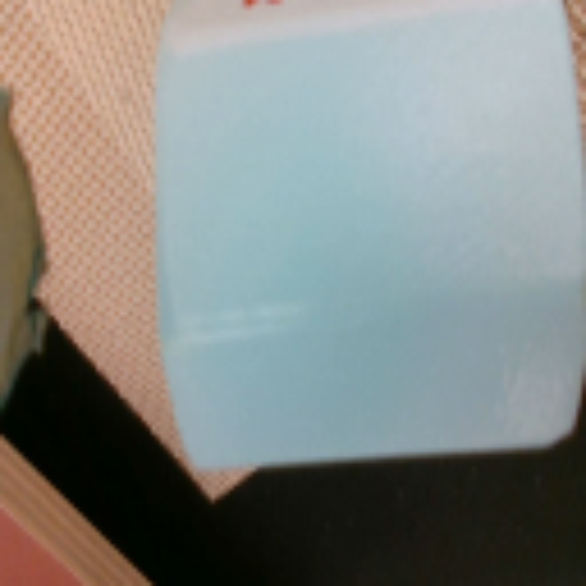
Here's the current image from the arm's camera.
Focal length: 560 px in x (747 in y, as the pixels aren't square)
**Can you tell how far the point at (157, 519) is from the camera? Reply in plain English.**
The camera sees the point at (157, 519) at a depth of 18.8 cm.

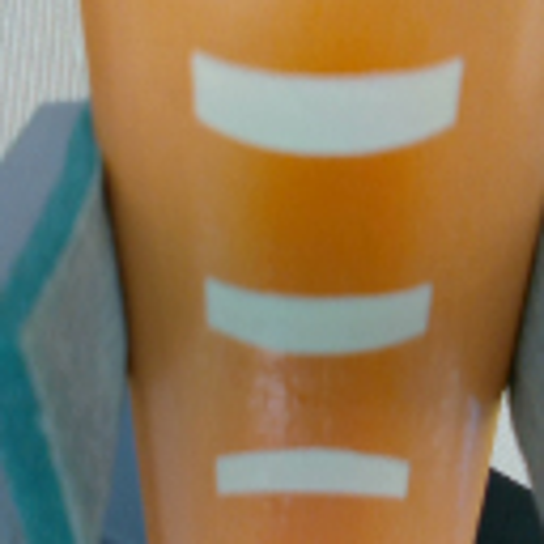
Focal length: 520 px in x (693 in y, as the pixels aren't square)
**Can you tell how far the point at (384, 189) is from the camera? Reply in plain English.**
The camera sees the point at (384, 189) at a depth of 6.8 cm.

